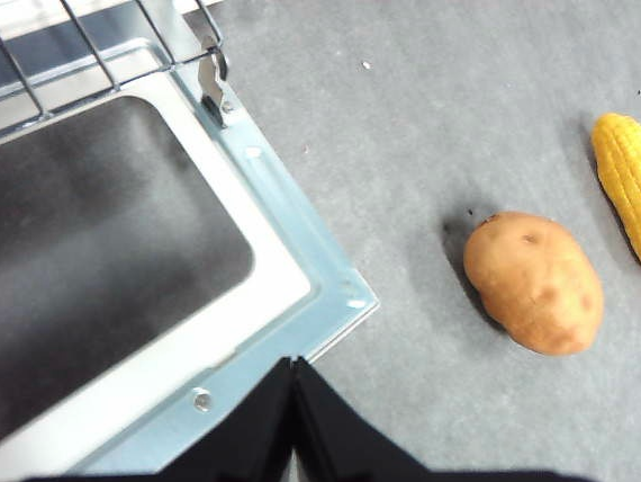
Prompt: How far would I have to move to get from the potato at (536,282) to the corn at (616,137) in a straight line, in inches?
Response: 7.0 inches

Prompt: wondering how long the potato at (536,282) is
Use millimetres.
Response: 94 millimetres

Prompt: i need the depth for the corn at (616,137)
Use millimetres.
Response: 382 millimetres

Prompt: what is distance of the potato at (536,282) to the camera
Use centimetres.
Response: 28.5 centimetres

